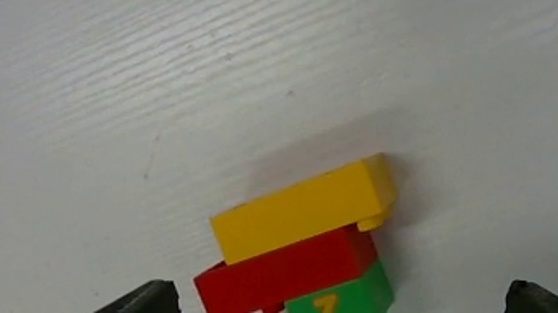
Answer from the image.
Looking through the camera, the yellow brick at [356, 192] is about twenty-two centimetres away.
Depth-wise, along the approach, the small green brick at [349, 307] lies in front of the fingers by four centimetres.
